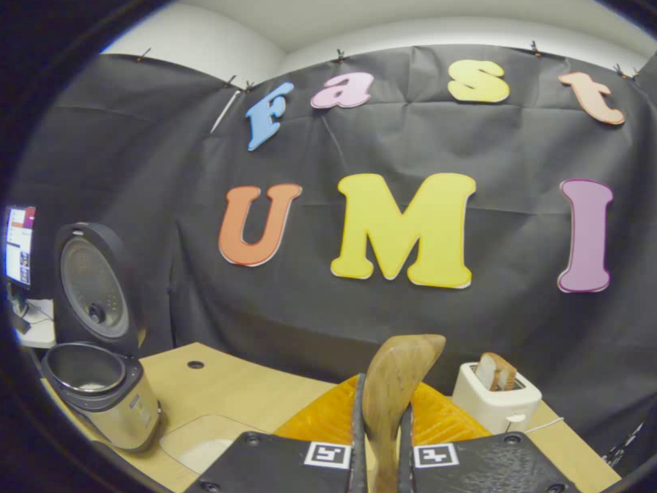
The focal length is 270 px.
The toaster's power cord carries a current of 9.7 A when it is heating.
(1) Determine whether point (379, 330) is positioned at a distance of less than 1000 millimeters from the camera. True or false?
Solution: true
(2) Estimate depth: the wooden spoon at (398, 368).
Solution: Roughly 91 millimeters.
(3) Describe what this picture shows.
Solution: A gripper holds a wooden utensil over a table with an open cooker and a toaster, in front of a black sheet with colourful letters on it.
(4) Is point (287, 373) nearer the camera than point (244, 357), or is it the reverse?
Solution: That's point (287, 373).
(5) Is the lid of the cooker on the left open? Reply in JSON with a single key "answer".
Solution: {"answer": "yes"}
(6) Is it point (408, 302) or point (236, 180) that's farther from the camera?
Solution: Point (236, 180), by depth.
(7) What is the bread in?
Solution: The bread is in the white toaster.
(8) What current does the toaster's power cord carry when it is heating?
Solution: The toaster's power cord carries 9.7 A when it is heating.
